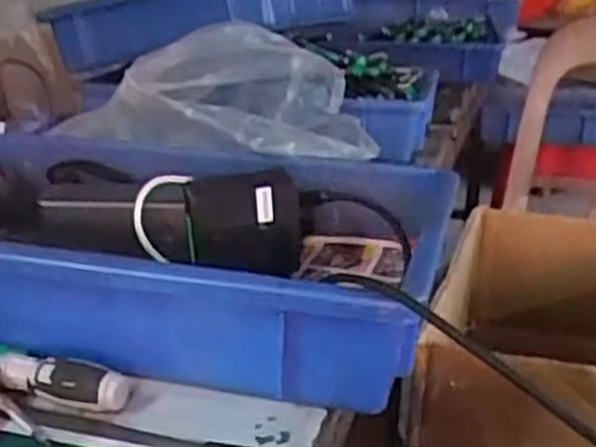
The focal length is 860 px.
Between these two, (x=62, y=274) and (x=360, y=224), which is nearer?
(x=62, y=274)

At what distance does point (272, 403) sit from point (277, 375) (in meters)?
0.02

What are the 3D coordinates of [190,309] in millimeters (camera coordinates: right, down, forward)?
(-57, 46, 457)

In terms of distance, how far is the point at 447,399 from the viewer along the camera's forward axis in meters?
0.66

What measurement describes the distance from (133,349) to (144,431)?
0.06 meters

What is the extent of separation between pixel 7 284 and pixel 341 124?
333mm

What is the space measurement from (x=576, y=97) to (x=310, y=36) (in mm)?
724

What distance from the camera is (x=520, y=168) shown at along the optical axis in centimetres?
152.7

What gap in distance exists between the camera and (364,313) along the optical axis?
0.42 m

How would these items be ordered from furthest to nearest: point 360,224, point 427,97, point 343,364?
point 427,97 → point 360,224 → point 343,364

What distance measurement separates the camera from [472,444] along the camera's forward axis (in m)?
0.67

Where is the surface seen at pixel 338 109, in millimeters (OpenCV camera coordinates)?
(33, -94, 709)

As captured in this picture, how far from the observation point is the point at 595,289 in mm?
1008

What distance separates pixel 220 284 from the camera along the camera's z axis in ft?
1.45

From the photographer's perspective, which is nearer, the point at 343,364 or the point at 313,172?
the point at 343,364

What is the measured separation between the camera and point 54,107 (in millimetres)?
1242

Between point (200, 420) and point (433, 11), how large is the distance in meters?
1.73

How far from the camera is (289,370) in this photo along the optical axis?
0.46 meters

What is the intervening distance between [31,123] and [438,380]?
85.3 cm

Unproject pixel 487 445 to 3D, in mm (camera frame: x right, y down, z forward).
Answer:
(144, 169, 661)

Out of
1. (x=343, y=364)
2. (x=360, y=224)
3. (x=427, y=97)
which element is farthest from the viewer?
(x=427, y=97)

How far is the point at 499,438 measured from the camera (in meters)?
0.66

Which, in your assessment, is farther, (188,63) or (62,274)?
(188,63)
